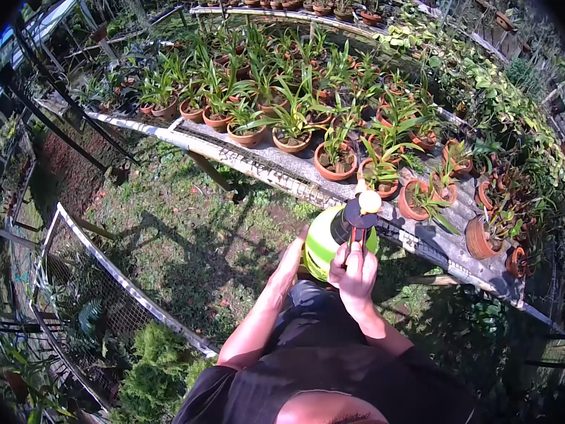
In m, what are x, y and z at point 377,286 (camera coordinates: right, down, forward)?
(0.648, 0.506, 1.325)

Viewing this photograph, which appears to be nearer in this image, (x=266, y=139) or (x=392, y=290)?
(x=266, y=139)

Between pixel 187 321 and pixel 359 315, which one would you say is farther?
pixel 187 321

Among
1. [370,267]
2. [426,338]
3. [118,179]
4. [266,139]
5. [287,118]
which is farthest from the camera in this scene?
[118,179]

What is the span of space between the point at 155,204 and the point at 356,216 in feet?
5.388

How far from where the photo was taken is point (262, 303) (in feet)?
1.376

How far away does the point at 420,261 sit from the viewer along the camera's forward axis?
1.330 m

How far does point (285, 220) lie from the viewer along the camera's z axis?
1516 millimetres

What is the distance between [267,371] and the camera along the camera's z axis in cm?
24.8

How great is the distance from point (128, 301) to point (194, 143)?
797mm

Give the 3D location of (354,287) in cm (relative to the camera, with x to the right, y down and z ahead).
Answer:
(10.1, 10.6, 28.0)

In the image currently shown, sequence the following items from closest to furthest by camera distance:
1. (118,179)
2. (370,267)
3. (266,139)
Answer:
(370,267) → (266,139) → (118,179)

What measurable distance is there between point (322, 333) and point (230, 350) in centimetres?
19.6

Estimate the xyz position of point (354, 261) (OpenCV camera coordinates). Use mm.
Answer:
(98, 68, 279)

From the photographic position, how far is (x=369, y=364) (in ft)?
0.772

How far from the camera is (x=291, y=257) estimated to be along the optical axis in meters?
0.439

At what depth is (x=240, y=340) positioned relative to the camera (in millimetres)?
388

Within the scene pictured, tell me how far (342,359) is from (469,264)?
78.7 centimetres

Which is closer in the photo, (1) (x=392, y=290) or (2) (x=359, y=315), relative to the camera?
(2) (x=359, y=315)

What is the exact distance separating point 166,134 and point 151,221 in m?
0.890

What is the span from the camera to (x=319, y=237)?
0.399 meters

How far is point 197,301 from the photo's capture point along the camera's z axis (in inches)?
51.31

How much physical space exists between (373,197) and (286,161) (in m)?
0.576
